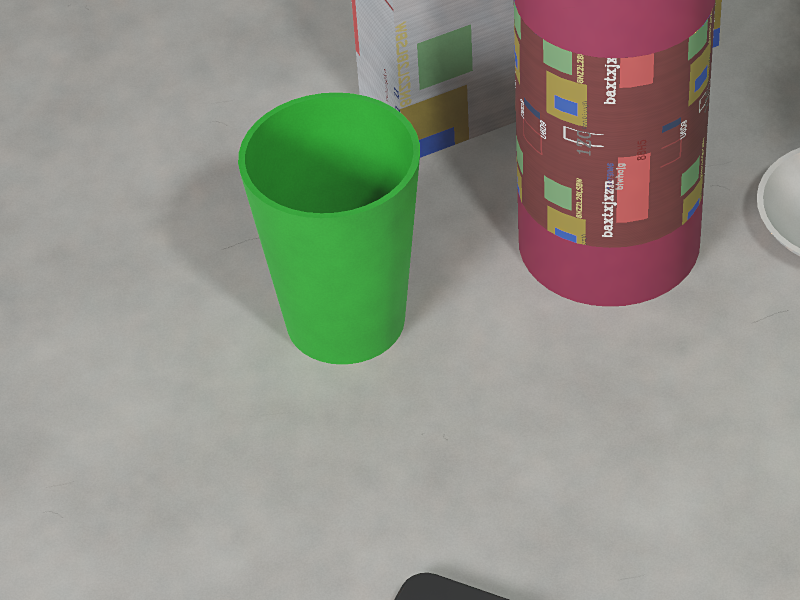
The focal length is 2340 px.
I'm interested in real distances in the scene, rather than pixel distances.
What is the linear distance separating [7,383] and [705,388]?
1.061 ft

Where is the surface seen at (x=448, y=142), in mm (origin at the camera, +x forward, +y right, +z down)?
(1181, 25, -80)

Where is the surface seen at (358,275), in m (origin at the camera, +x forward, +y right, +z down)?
(1.036, -0.018, -0.011)

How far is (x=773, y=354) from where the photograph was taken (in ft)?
3.54

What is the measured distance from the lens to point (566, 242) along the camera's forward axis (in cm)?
108.1

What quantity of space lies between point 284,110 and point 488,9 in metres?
0.14

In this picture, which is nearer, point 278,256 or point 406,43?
point 278,256

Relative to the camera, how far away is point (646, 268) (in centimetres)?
108.9

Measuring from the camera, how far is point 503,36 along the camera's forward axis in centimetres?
114.9

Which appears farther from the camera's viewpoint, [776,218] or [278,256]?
[776,218]

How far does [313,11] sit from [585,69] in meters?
0.30

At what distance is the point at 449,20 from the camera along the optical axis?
3.690ft

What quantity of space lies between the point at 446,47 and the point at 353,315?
0.16 m

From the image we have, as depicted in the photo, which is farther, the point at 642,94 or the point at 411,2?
the point at 411,2

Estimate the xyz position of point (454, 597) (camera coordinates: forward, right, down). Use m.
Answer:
(0.984, 0.023, 0.125)

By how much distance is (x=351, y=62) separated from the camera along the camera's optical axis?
123.3cm

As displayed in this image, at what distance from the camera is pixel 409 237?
3.443 ft

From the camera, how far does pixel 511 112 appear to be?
1188 millimetres

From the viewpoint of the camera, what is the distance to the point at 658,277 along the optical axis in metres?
1.10

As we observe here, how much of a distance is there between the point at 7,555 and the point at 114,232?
20.0cm

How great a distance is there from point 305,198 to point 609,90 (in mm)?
162
